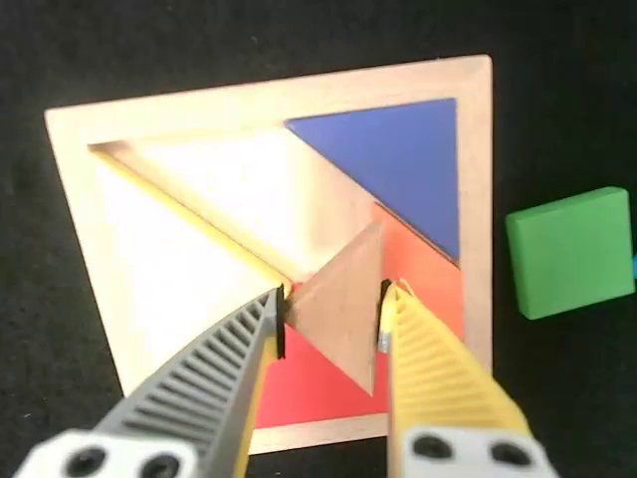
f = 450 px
Prompt: Tell me the distance from the viewpoint to the yellow triangle located at x=190, y=214. Use a full sentence.
Response: Measured from the camera, the yellow triangle located at x=190, y=214 is 13.3 centimetres away.

Prompt: Estimate the distance between the camera and the spot at pixel x=74, y=272. Use a full sentence.
Response: From where the picture was taken, the spot at pixel x=74, y=272 is about 13.9 centimetres away.

Prompt: Give the depth of the spot at pixel x=168, y=293 relative to the camera. Use a full sentence.
Response: The z-distance from the camera to the spot at pixel x=168, y=293 is 13.8 centimetres.

Prompt: quick check: the spot at pixel x=65, y=379 or the square wooden tray located at x=270, y=95 closer to cam? Use a full sentence.
Response: When the spot at pixel x=65, y=379 and the square wooden tray located at x=270, y=95 are compared by distance to the camera, the closer is the square wooden tray located at x=270, y=95.

Prompt: What's the z-distance of the dark blue triangle located at x=398, y=159 from the camera? Use a full sentence.
Response: The distance from the camera to the dark blue triangle located at x=398, y=159 is 12.9 centimetres.

Prompt: How far off is the red triangle located at x=310, y=393 from whoever took this picture? Use a full sentence.
Response: Measured from the camera, the red triangle located at x=310, y=393 is 14.9 centimetres away.

Prompt: what is distance of the spot at pixel x=196, y=278 to the camera
Use a full sentence.
Response: The spot at pixel x=196, y=278 appears at a camera distance of 13.7 centimetres.

